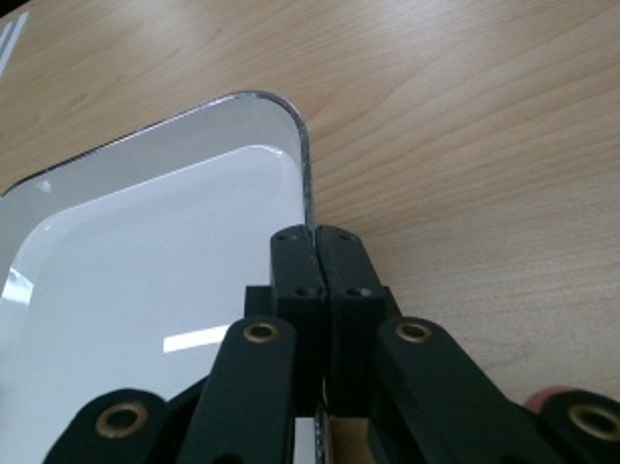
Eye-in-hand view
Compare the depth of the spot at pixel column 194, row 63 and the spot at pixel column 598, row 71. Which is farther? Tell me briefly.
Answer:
Looks like the spot at pixel column 194, row 63.
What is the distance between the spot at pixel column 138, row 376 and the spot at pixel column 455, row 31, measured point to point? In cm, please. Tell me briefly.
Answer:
roughly 19.6 cm
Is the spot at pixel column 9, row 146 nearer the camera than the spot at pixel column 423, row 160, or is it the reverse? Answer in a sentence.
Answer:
That's the spot at pixel column 423, row 160.
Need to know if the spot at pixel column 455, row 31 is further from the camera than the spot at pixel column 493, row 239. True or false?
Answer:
true
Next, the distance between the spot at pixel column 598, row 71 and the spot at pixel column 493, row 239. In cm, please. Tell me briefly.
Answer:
Somewhere around 7.5 cm.
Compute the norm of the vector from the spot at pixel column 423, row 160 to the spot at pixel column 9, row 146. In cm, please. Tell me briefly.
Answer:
Just about 31.8 cm.
